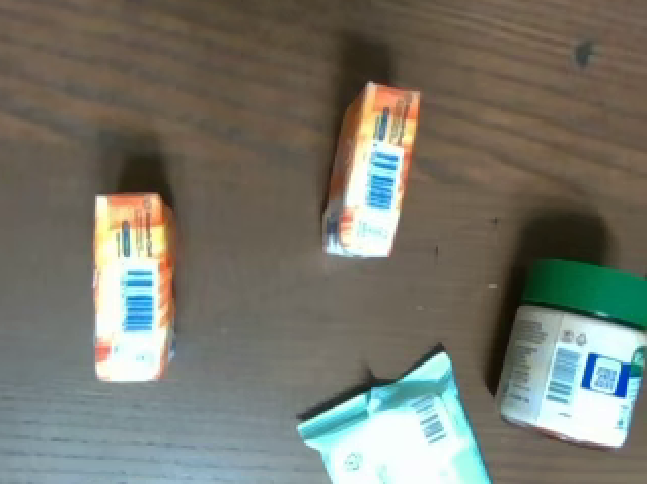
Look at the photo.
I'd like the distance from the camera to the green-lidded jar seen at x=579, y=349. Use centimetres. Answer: 30.7
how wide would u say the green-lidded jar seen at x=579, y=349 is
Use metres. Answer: 0.064
